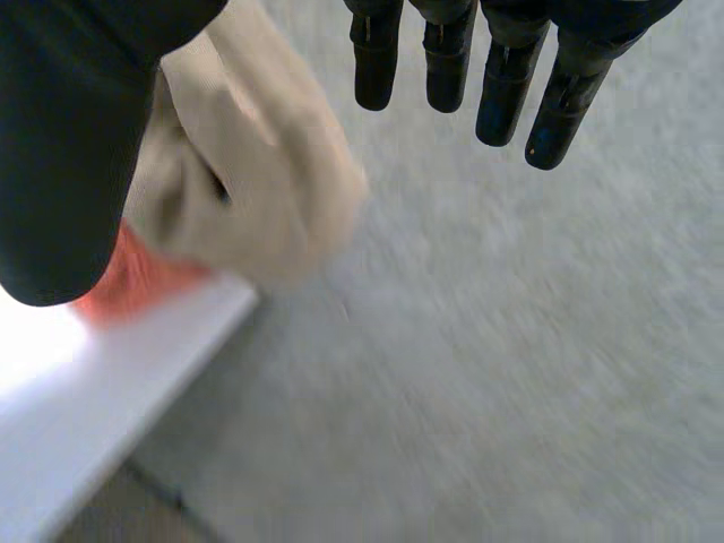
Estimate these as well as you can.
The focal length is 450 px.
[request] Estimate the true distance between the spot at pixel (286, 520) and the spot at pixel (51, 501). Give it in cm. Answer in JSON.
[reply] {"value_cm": 82.3}
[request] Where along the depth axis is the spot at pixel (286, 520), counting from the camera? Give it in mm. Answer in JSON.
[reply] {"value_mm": 871}
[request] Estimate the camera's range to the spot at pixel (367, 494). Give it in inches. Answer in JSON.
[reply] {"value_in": 32.0}
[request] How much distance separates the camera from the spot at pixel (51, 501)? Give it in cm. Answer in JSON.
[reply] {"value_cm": 16.0}
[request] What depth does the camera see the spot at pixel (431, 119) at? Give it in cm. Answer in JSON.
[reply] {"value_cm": 56.6}
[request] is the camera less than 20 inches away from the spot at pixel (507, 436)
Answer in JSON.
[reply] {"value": false}
